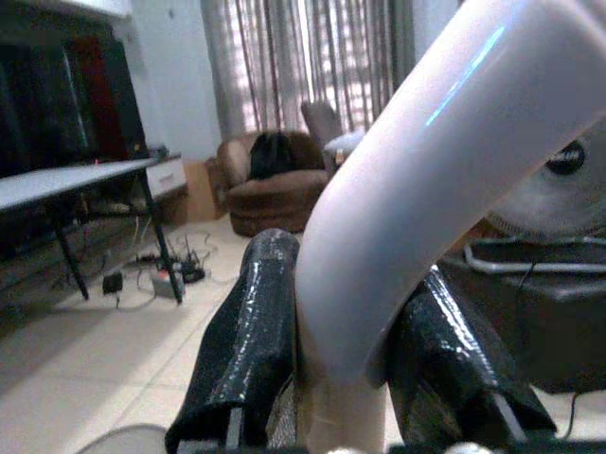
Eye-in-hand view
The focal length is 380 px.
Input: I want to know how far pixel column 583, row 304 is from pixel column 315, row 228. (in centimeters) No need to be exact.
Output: 107 cm
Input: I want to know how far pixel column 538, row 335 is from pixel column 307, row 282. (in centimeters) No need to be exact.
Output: 109 cm
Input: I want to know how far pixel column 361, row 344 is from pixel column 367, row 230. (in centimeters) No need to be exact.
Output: 2 cm
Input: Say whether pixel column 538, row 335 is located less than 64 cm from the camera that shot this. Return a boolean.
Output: False
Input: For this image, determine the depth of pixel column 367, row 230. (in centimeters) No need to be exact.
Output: 6 cm
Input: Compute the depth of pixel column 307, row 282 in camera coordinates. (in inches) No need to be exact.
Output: 3 in
